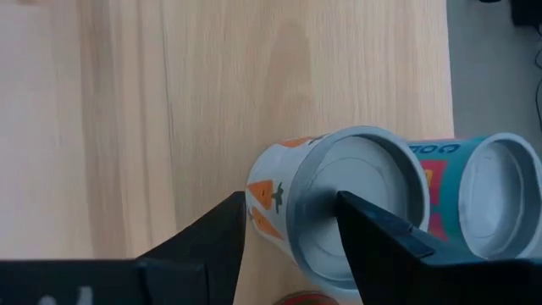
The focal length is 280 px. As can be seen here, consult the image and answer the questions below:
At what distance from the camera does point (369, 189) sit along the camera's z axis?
4.51 inches

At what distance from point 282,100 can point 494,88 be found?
212.1 centimetres

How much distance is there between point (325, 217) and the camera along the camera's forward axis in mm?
109

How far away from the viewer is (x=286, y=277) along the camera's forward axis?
0.498 ft

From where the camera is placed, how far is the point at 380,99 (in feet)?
0.58

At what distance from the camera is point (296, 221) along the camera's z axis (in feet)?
0.33

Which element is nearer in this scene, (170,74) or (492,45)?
(170,74)

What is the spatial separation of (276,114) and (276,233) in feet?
0.22

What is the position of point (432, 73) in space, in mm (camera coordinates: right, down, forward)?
(115, -57, 192)

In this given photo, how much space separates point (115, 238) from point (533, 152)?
12.43 inches

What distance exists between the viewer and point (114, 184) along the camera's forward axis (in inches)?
10.13

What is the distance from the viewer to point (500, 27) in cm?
171.7

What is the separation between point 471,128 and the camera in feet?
5.35

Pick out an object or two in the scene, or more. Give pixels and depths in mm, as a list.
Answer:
- teal-and-red can (500, 195): 141 mm
- carrot-labelled can (362, 174): 113 mm

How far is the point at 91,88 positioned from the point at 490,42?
2.21 metres

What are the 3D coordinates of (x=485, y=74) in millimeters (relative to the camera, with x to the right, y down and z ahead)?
(1337, -496, 1672)

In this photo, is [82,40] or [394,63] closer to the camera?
[394,63]

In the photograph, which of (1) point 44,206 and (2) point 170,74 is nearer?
(2) point 170,74
